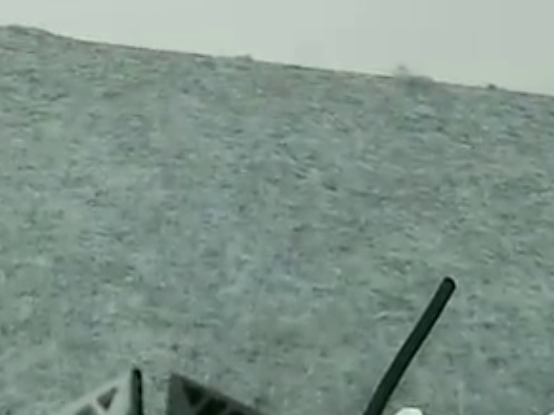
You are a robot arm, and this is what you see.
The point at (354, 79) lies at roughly 44 centimeters from the camera.
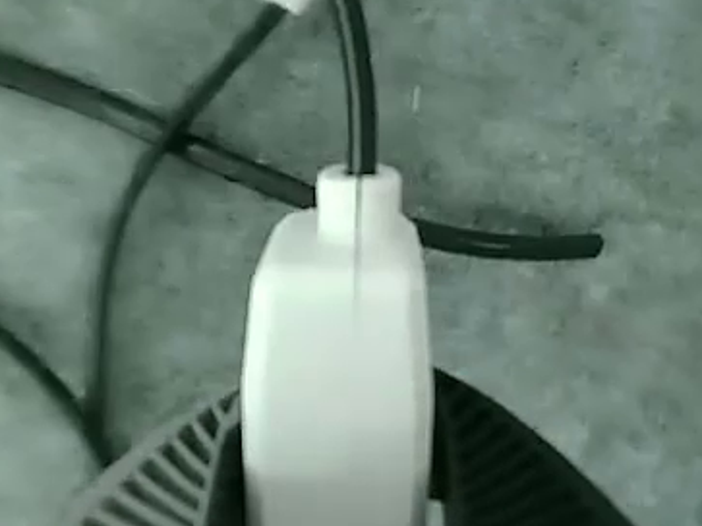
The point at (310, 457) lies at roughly 11 centimeters from the camera.
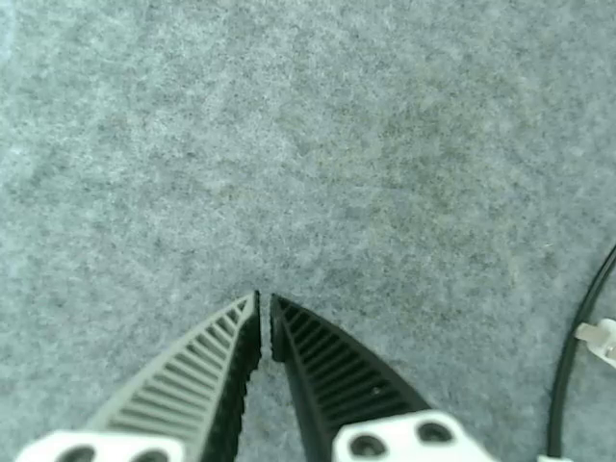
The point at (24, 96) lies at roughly 14 centimeters from the camera.
